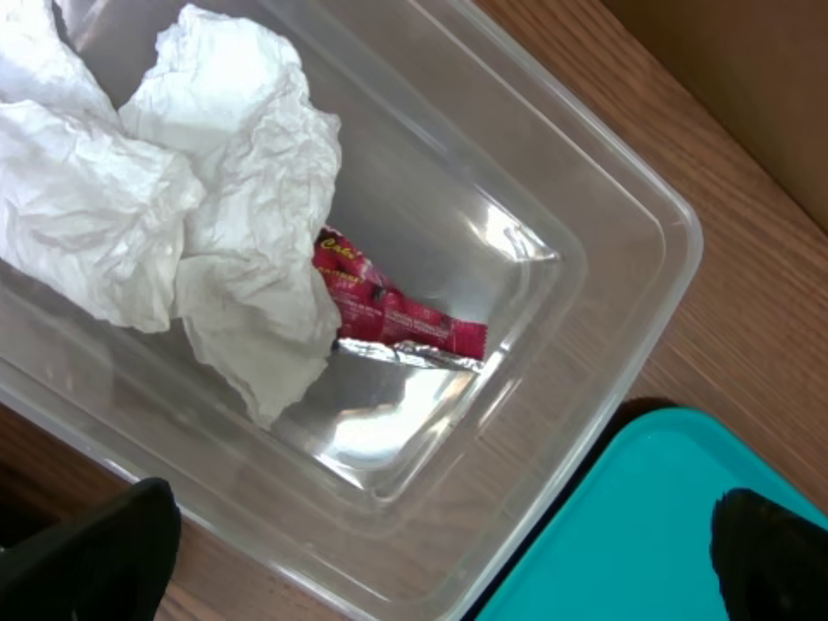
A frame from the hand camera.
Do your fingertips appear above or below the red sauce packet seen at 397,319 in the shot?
Below
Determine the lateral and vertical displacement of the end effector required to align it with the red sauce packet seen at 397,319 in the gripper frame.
Left by 2.2 centimeters / down by 4.3 centimeters
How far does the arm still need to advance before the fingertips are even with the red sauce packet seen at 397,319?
Approx. 15.7 centimeters
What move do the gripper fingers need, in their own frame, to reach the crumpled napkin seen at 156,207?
Left by 11.8 centimeters / up by 1.1 centimeters / forward by 15.2 centimeters
